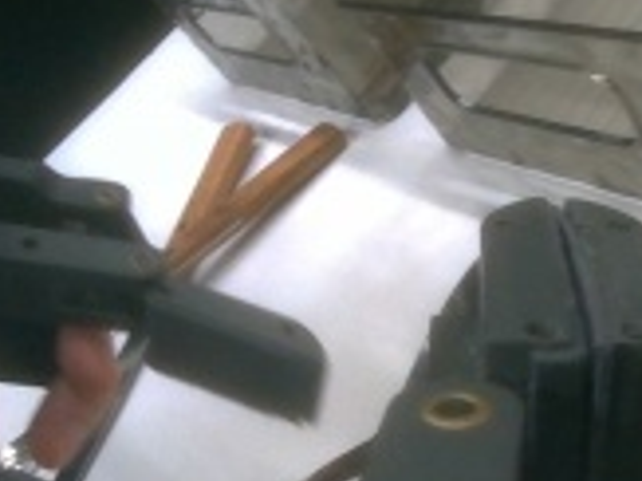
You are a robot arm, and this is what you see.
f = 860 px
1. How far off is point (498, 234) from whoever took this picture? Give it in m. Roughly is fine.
0.10
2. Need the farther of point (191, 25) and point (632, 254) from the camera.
point (191, 25)
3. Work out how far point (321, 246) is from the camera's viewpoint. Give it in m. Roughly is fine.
0.34
